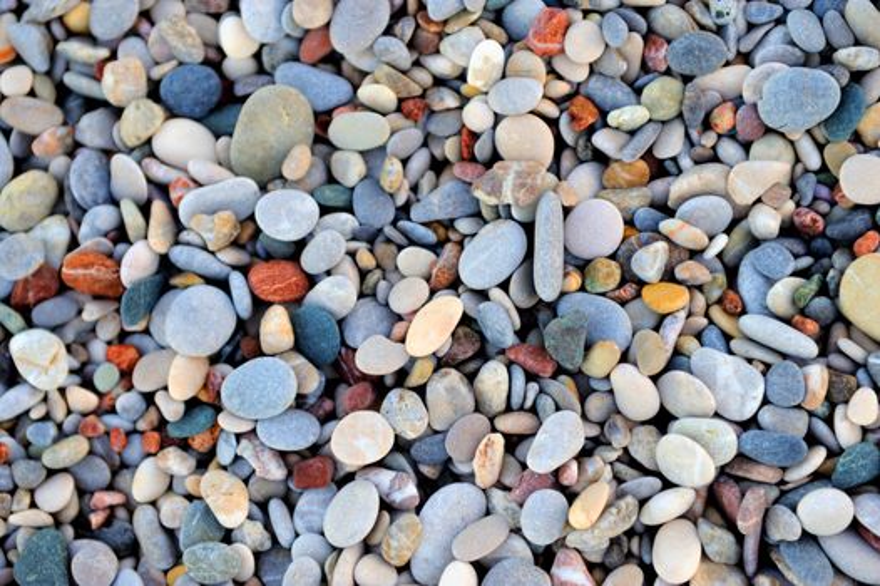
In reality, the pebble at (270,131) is 4.0 centimetres wide.
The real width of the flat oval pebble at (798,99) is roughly 3.2 centimetres.
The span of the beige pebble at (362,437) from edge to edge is 2.6 centimetres.
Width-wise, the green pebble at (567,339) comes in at 2.1 centimetres.
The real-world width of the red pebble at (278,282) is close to 2.2 centimetres.
